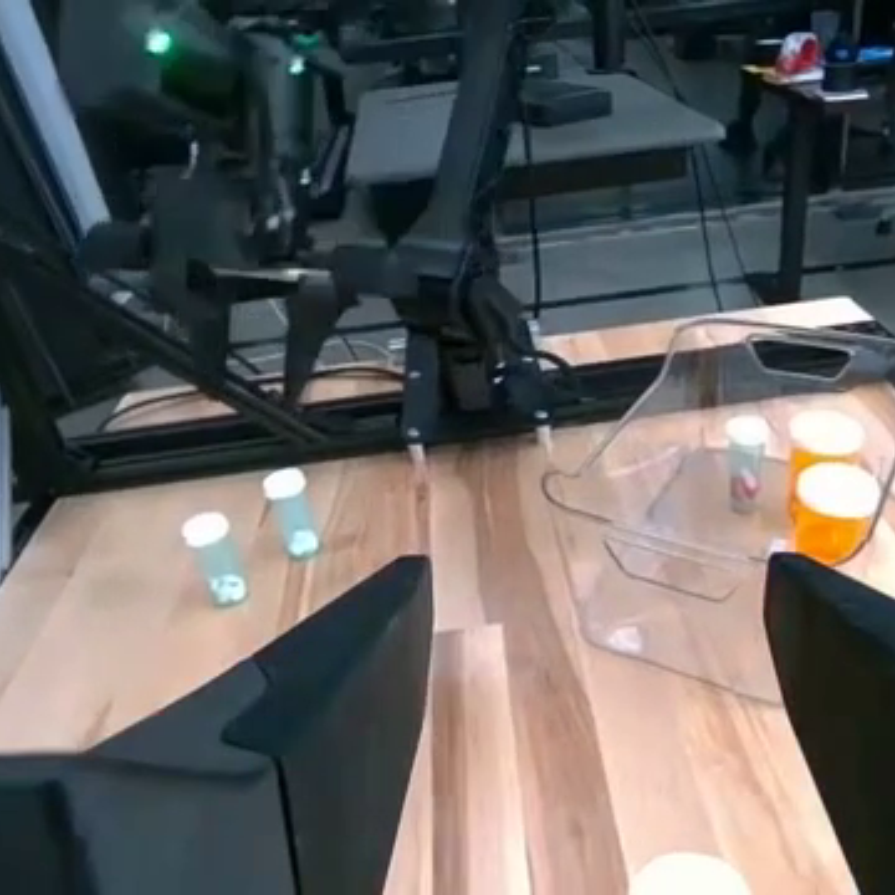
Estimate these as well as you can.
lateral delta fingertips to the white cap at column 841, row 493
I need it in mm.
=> 165 millimeters to the right
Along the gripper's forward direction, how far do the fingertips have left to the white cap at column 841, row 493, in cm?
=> About 33 centimeters
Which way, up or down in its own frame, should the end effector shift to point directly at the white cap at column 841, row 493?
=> Down
